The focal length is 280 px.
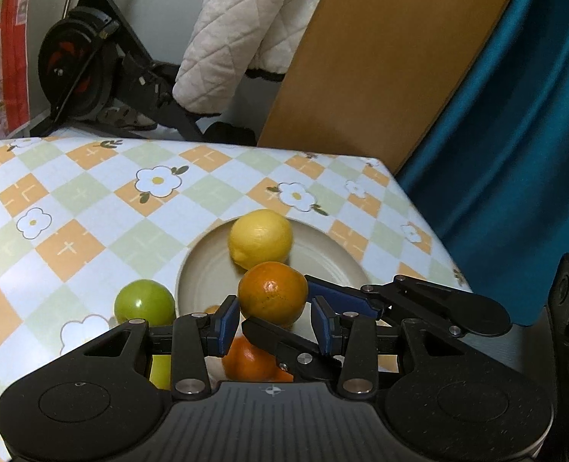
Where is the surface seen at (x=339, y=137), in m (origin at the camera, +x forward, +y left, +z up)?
(0.580, -0.118, 0.198)

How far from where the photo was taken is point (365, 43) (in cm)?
42.7

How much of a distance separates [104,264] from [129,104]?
96.3 cm

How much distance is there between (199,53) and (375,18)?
16.26 inches

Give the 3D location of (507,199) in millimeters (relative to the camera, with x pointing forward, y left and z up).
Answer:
(422, -430, 62)

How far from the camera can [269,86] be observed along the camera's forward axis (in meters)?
1.023

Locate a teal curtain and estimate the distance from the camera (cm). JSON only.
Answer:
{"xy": [508, 131], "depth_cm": 40.4}

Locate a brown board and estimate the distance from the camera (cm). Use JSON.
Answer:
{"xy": [376, 74], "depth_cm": 46.7}

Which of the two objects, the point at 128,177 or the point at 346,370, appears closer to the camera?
the point at 346,370

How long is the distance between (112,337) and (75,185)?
0.877 feet

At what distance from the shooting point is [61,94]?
81.3cm

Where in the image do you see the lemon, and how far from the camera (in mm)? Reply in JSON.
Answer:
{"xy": [262, 238], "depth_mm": 243}

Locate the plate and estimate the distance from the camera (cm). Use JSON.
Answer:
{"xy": [204, 266], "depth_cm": 24.9}

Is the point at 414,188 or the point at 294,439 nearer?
the point at 294,439

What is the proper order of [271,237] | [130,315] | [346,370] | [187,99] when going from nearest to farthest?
1. [346,370]
2. [130,315]
3. [271,237]
4. [187,99]

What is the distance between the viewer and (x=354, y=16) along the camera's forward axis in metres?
0.393

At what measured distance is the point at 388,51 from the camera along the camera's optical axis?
0.428 metres

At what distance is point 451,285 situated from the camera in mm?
392

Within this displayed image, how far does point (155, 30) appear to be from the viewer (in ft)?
2.990

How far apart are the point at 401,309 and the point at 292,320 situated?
65mm

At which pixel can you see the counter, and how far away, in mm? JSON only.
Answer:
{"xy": [90, 213], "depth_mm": 246}

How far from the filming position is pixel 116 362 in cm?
6.3

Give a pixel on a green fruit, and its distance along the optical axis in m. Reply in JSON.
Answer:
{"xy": [142, 302], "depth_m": 0.176}
